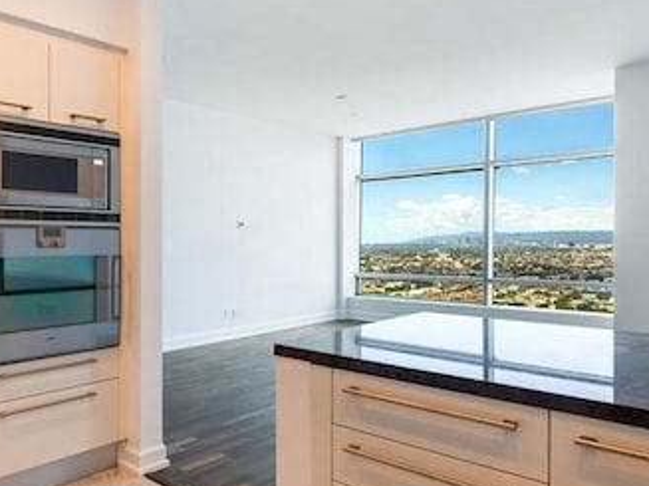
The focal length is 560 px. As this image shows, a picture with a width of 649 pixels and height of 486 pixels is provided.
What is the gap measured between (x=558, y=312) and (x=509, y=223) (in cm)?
130

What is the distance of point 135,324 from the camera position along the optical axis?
111 inches

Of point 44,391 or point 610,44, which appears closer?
point 44,391

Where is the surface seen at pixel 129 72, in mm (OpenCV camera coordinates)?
(-1025, -875, 2931)

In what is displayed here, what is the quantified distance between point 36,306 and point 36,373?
1.05 ft

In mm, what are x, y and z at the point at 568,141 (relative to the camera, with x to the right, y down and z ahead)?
(2880, -1162, 7231)

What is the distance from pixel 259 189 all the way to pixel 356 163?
2.15 metres

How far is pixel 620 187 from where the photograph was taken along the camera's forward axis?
551 cm

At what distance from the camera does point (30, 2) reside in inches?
101

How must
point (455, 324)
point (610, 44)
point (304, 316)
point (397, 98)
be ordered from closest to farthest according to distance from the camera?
1. point (455, 324)
2. point (610, 44)
3. point (397, 98)
4. point (304, 316)

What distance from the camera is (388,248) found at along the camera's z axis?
8.70 metres

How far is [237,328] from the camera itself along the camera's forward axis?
23.0ft

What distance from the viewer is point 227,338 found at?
6.80 meters

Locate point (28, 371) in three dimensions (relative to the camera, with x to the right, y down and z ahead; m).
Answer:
(-1.39, 0.60, 2.43)

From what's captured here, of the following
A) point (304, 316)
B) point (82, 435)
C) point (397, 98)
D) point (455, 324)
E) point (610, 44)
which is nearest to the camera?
point (455, 324)

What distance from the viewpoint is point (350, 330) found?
2.02m

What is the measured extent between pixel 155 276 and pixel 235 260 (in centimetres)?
415

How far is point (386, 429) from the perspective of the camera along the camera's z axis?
58.4 inches

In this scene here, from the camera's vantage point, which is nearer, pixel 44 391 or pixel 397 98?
pixel 44 391

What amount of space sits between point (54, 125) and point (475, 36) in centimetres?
341

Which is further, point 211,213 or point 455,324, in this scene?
point 211,213

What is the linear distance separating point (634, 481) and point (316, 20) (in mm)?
3810

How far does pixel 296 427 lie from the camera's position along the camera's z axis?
5.46 feet
